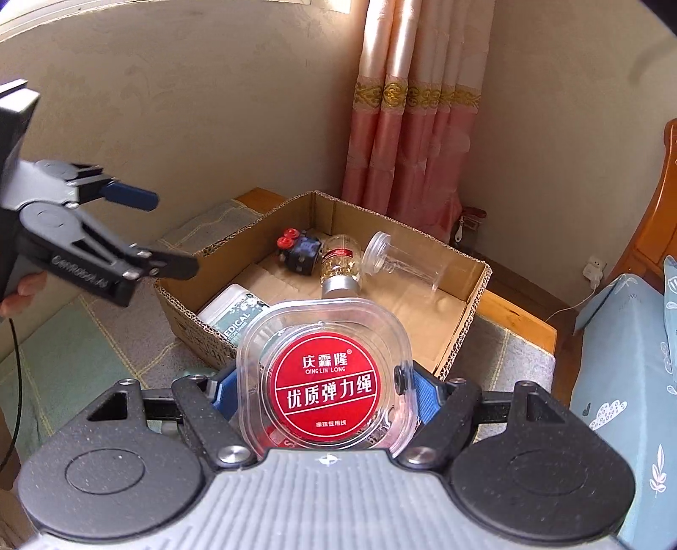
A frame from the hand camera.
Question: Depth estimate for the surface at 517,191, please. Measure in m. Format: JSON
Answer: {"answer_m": 1.039}

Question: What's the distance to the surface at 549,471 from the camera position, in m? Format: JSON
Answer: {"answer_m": 0.041}

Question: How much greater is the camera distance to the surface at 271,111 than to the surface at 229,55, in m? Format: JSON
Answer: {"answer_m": 0.133}

